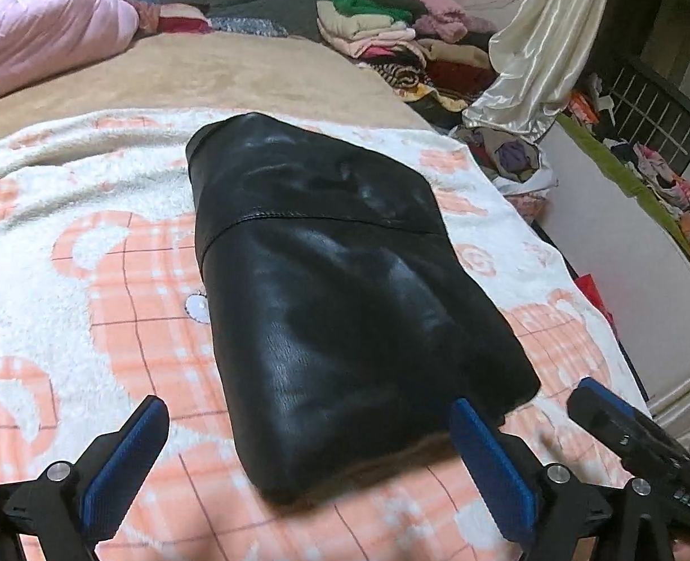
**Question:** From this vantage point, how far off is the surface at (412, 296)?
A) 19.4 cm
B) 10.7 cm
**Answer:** A

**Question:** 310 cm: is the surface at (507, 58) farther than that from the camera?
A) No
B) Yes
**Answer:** A

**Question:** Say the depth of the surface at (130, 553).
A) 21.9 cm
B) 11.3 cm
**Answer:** B

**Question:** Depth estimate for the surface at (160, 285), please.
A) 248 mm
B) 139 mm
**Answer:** A

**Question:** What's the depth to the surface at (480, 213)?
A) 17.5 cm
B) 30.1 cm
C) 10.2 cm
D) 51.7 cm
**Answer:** D

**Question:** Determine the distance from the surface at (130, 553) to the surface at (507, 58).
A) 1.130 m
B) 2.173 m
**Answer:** B

